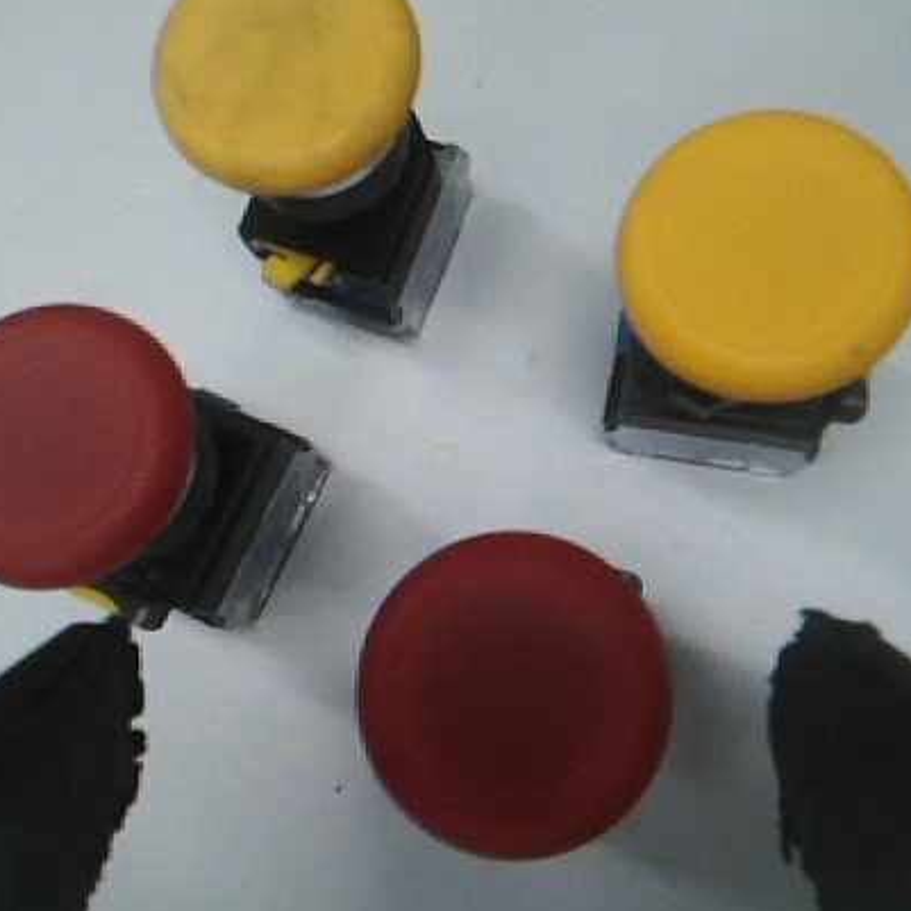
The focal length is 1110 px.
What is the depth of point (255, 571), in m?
0.202
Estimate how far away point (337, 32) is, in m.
0.154
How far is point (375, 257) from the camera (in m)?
0.192
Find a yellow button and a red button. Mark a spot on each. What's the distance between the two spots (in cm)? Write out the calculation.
Yellow button: at (773, 239), depth ≈ 14.1 cm
Red button: at (512, 671), depth ≈ 13.4 cm
Gap in the image plane ≈ 6.3 cm
Depth gap = 14.1 − 13.4 = 0.7 cm
Distance = √(gap in the image plane² + depth gap²) = √(6.3² + 0.7²) = 6.3 cm
